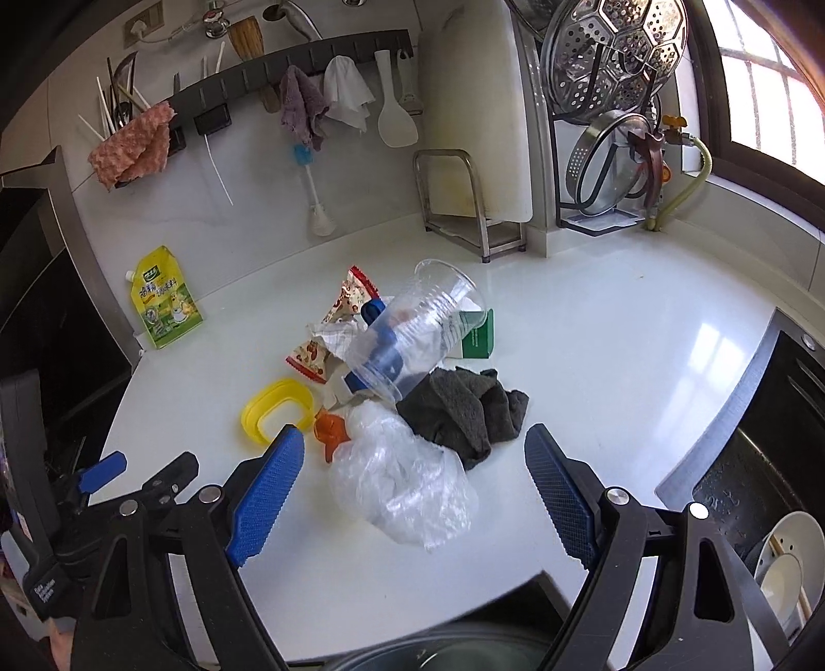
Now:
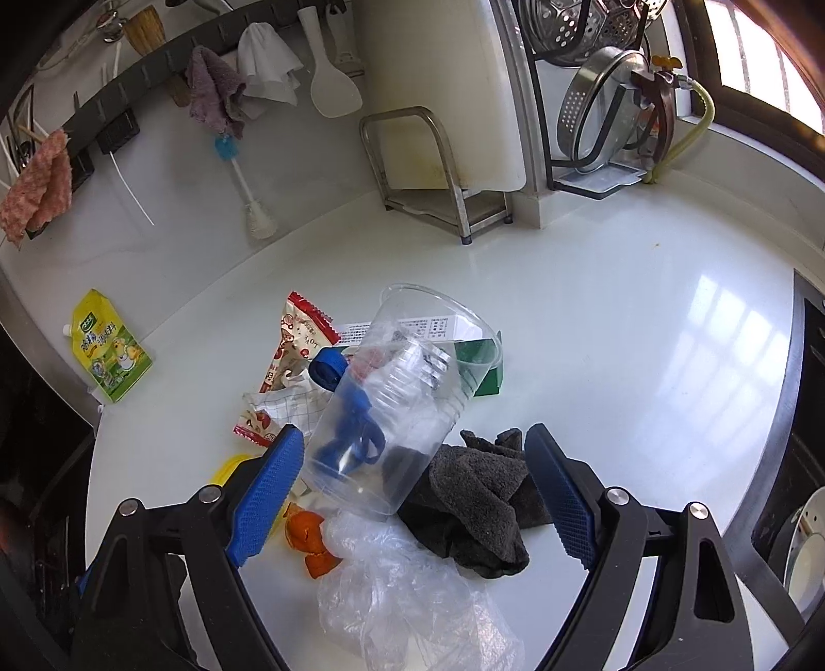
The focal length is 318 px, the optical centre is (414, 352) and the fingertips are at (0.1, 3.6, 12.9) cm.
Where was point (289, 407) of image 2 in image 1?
[338, 338]
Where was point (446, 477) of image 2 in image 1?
[440, 377]
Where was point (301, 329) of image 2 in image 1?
[356, 291]
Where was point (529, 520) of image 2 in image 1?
[495, 431]
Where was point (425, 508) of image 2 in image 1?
[422, 406]
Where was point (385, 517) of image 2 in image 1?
[396, 403]
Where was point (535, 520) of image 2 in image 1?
[500, 432]
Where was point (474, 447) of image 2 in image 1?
[462, 370]
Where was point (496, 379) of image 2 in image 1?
[486, 346]
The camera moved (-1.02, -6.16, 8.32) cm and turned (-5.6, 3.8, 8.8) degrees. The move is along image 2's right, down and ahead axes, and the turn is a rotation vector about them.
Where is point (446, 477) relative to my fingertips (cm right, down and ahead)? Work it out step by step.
In image 1: (440, 377)
Lens distortion: small
With the camera's turn undone = (440, 377) rotated by (5.6, -3.8, -8.8) degrees = (420, 343)
Disparity in y = 343 - 477 = -134 px
Pixels from centre = 343 - 352 = -9 px
Depth = (focal length * move down - pixels from centre * move ahead) / disparity = (318 * (-6.16) - (-9) * 8.32) / (-134) = (-1958.88 - (-74.88)) / (-134) = -1884 / (-134) = 14.1 cm
Right of the camera ≈ 1.5 cm
Down from the camera ≈ 5.9 cm
Offset = (right, down, depth) - fingertips = (1.5, 5.9, 14.1) - (0.1, 3.6, 12.9) = (1.4, 2.3, 1.2) cm
Between the fingers? no
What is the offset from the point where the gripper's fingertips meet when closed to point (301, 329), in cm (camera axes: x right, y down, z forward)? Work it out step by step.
In image 1: (356, 291)
Lens distortion: small
With the camera's turn undone = (356, 291) rotated by (5.6, -3.8, -8.8) degrees = (321, 269)
Disparity in y = 269 - 329 = -60 px
Pixels from centre = 269 - 352 = -83 px
Depth = (focal length * move down - pixels from centre * move ahead) / disparity = (318 * (-6.16) - (-83) * 8.32) / (-60) = (-1958.88 - (-690.56)) / (-60) = -1268.32 / (-60) = 21.1 cm
Right of the camera ≈ -7.9 cm
Down from the camera ≈ -1.6 cm
Offset = (right, down, depth) - fingertips = (-7.9, -1.6, 21.1) - (0.1, 3.6, 12.9) = (-8.0, -5.2, 8.2) cm
Between the fingers? no
